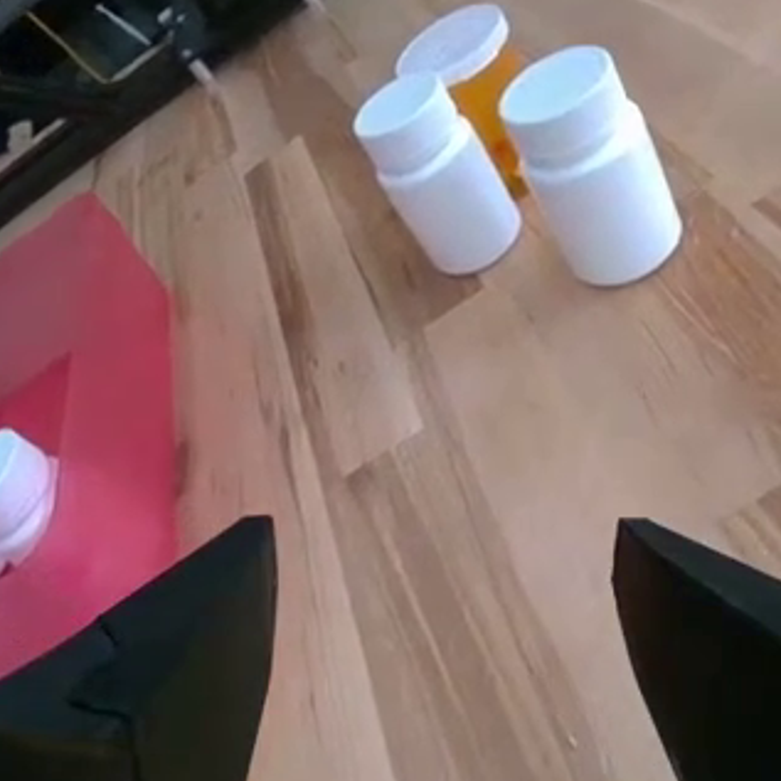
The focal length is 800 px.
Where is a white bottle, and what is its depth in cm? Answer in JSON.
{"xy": [572, 117], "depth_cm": 22.9}
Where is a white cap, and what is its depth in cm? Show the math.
Pixel: (452, 50)
Edge pixels: (417, 73), (503, 16)
Size in pixels = √((503 - 417)² + (73 - 16)²) = 103 px
Physical size ≈ 3.7 cm
Depth = focal length · physical size / size in pixels = 800 · 3.7 / 103 = 28.7 cm
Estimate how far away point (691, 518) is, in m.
0.211
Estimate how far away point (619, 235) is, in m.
0.258
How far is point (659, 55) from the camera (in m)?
0.345
